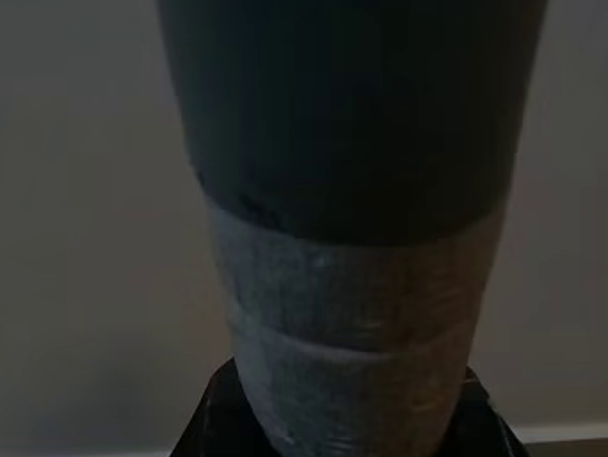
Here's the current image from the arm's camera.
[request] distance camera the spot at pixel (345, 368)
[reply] 58 mm
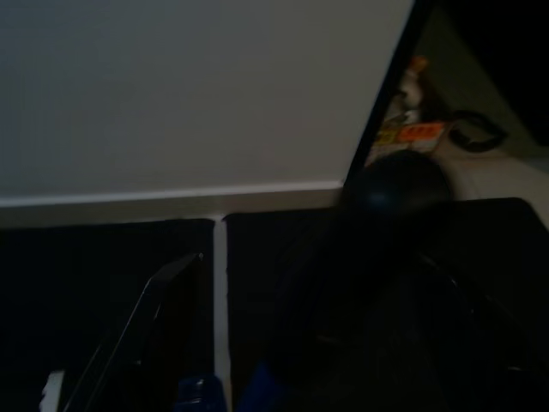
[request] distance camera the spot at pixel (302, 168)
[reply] 803 mm
